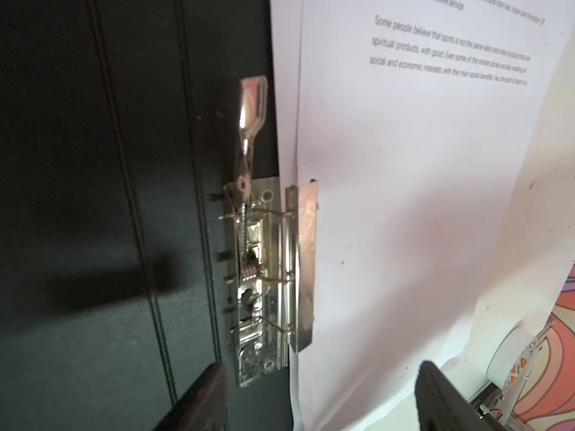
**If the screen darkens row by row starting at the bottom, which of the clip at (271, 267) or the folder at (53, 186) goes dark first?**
The clip.

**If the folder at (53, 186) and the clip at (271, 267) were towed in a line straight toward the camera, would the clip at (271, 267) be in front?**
No.

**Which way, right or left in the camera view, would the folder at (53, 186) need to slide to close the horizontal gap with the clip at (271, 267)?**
Right.

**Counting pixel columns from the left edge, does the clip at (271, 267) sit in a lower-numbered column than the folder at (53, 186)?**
No.

